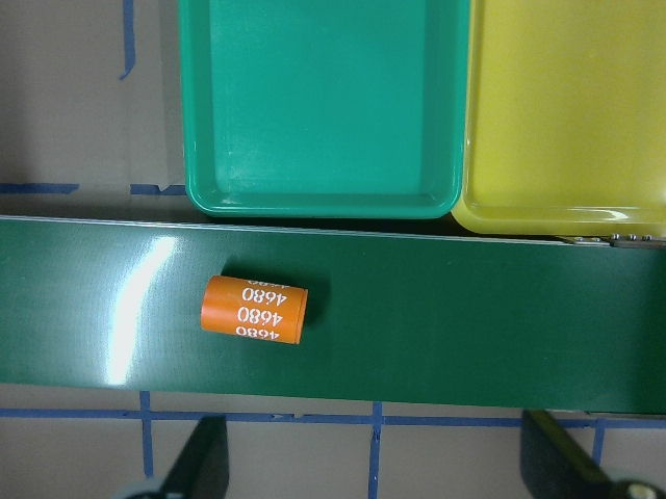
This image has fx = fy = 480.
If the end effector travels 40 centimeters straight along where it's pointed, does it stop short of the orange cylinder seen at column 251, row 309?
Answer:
Nope.
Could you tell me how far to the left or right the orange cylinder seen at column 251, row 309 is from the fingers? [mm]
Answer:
left 80
